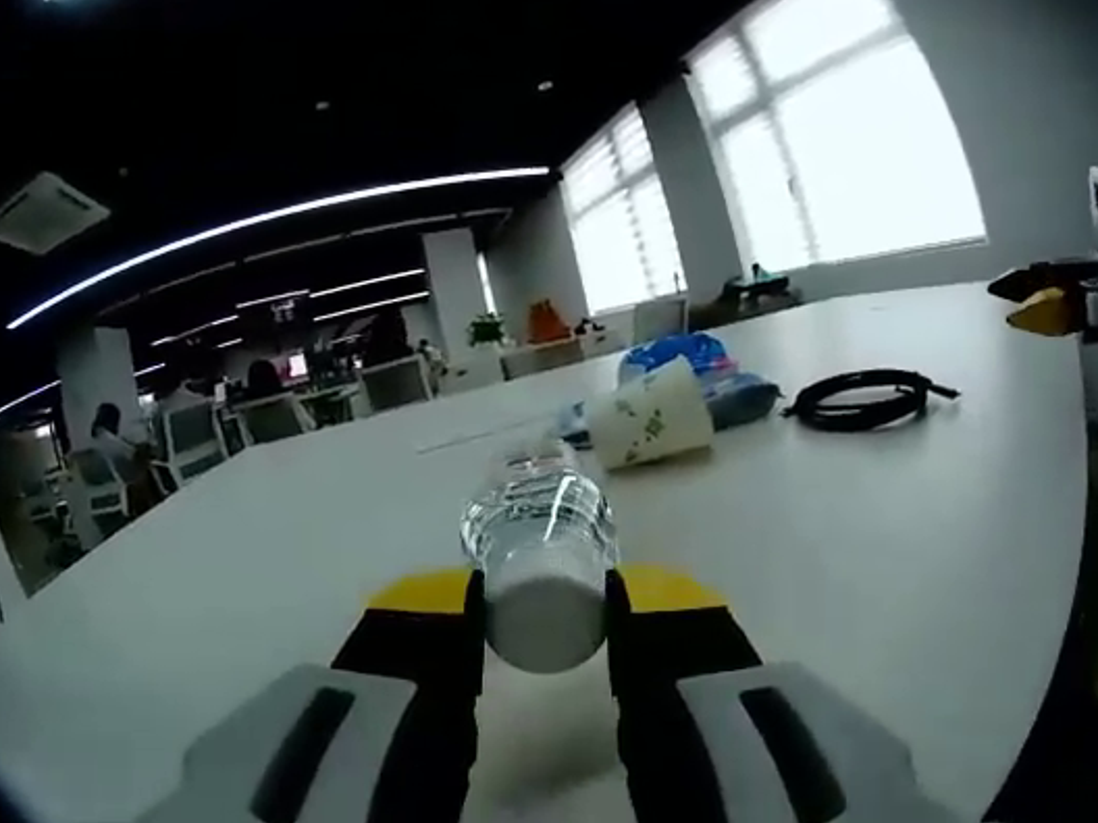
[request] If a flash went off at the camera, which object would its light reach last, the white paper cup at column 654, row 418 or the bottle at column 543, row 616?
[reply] The white paper cup.
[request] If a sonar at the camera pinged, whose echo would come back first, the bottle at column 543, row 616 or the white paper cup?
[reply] The bottle.
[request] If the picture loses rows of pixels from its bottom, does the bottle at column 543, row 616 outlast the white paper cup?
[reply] No.
